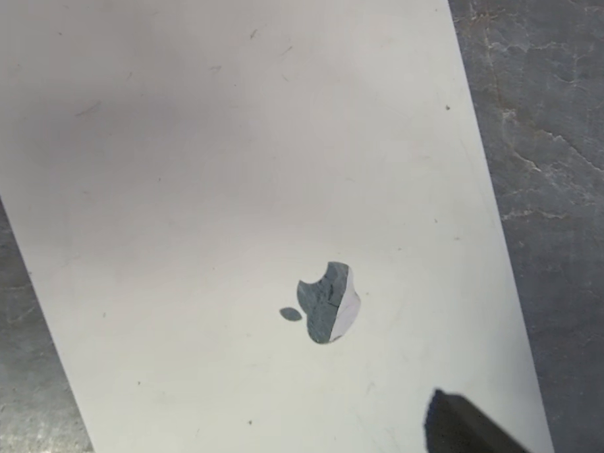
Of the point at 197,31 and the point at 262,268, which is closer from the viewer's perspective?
the point at 197,31

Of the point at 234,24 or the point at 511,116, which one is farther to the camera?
the point at 511,116

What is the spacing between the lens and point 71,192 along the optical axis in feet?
0.488

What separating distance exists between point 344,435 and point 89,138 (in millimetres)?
163

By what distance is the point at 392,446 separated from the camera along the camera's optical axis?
0.234 m

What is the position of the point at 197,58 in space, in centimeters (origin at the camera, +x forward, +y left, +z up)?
(17.0, 4.2, 6.4)

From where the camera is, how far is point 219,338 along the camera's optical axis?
18.2 centimetres

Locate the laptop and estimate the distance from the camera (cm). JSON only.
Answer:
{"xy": [247, 165], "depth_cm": 18.7}

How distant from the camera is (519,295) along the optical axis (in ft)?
0.941

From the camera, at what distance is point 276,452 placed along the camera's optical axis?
0.200 m

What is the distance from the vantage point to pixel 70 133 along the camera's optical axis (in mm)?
147

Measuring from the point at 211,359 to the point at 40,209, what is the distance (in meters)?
0.086

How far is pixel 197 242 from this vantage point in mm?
175

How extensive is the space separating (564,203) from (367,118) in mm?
150

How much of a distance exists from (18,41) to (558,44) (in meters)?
0.293

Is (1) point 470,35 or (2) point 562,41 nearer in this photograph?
(1) point 470,35

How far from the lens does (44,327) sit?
0.149m

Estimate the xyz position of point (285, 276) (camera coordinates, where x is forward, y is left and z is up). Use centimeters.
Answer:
(19.8, 0.9, -1.9)
